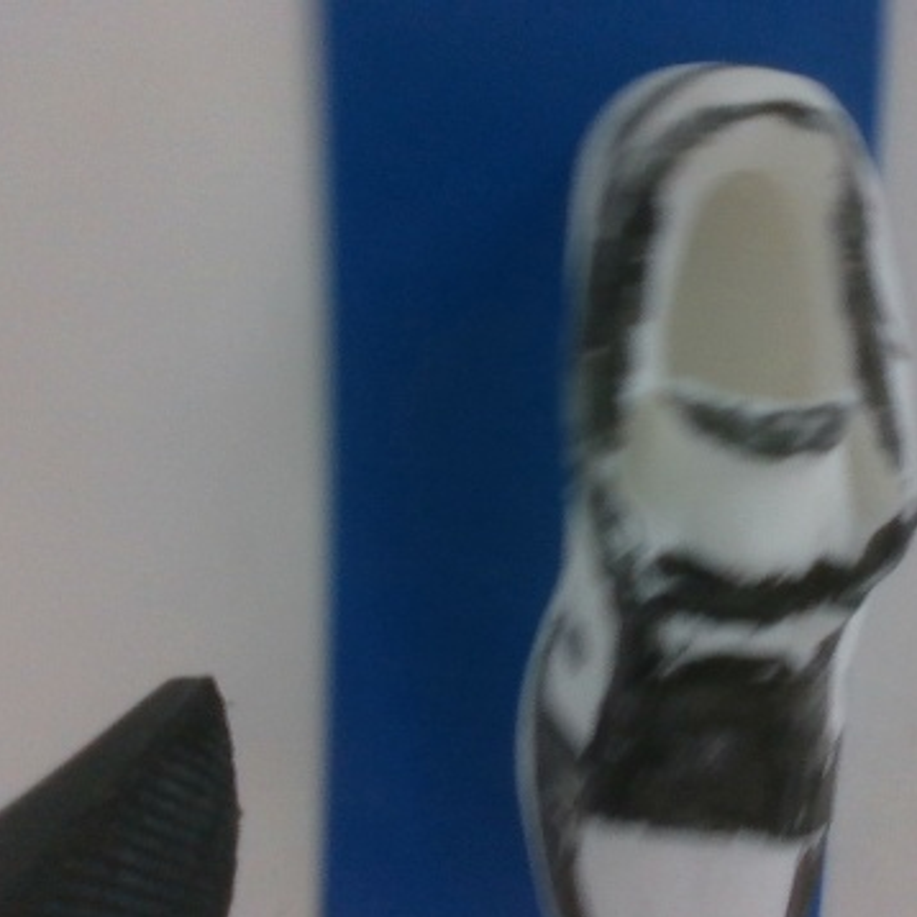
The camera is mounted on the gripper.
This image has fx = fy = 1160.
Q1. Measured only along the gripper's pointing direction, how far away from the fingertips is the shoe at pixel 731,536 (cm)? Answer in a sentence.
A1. The forward distance from the fingertips along the gripper's axis to the shoe at pixel 731,536 is 3.6 cm.

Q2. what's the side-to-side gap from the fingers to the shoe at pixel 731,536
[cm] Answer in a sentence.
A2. The side-to-side move that centers the gripper on the shoe at pixel 731,536 is 1.9 cm to the right.

